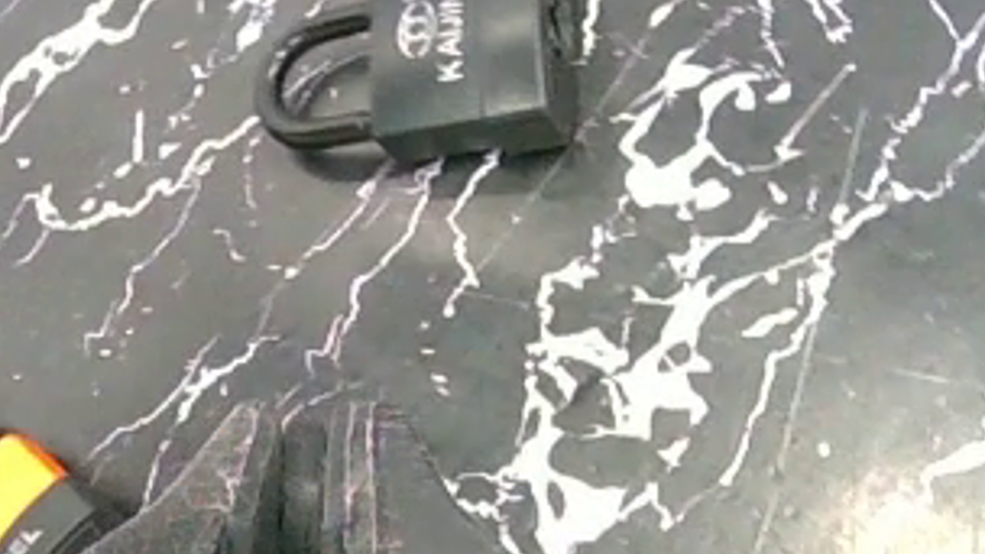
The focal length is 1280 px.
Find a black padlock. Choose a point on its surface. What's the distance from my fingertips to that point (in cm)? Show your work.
Where the fingertips would meet: at (308, 428), depth: about 14.9 cm
Black padlock: at (474, 30), depth: about 31.5 cm
Ahead = object depth - fingertip depth = 31.5 - 14.9 = 16.6 cm
Right of the fingertips: about 3.2 cm
Down from the fingertips: about -7.9 cm
Straight-line distance = sqrt(ahead^2 + right^2 + down^2) = sqrt(16.6^2 + 3.2^2 + (-7.9)^2) = 18.7 cm
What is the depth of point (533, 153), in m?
0.33
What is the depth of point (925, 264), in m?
0.28
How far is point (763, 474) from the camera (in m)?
0.28
